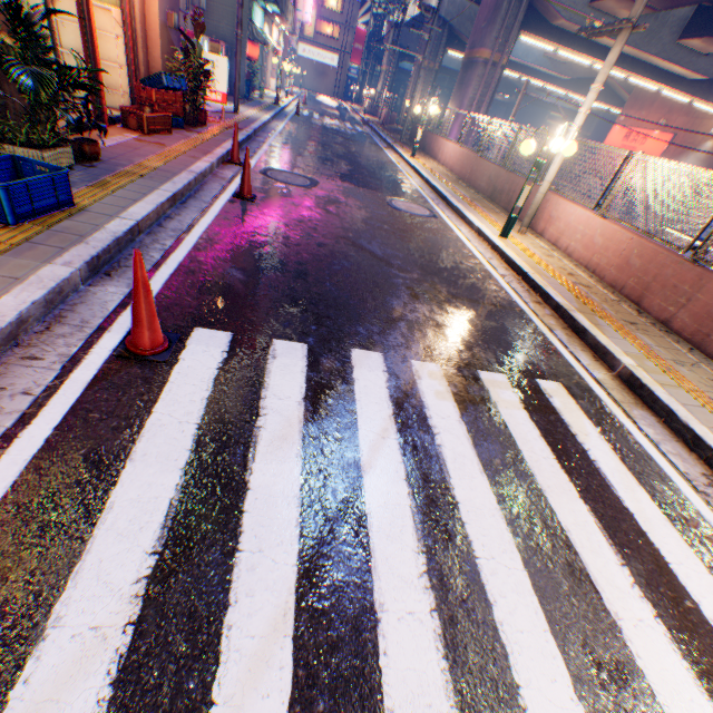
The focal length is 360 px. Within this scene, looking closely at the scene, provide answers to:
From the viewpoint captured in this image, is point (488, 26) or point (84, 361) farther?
point (488, 26)

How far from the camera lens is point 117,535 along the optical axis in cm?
187

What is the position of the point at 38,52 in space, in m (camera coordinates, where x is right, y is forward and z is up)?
(-3.99, 4.47, 3.81)

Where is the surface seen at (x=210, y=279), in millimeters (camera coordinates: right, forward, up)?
(-1700, 4137, 898)

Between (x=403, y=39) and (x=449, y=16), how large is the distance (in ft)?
72.2

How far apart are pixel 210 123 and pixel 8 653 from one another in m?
13.1

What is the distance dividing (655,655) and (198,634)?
253cm

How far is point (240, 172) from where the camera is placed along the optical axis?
8180 mm

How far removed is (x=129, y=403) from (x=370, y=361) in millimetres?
2091

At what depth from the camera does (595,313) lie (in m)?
5.86

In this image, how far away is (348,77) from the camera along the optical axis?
5672 cm

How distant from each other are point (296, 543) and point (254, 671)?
0.58m

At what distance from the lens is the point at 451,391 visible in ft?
11.7

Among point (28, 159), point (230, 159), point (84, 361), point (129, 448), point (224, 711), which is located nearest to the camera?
point (224, 711)

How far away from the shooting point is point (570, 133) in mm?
7965

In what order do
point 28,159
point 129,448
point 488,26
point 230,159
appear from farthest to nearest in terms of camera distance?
1. point 488,26
2. point 230,159
3. point 28,159
4. point 129,448

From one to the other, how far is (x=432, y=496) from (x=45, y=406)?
2.69 meters

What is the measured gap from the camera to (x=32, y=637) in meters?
1.50

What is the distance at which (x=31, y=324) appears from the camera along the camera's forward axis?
2789 millimetres

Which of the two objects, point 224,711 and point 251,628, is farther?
point 251,628

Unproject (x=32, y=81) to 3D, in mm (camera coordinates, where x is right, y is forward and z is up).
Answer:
(-3667, 4039, 3111)

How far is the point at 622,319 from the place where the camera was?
5973 mm

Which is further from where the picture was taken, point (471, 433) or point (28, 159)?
point (28, 159)
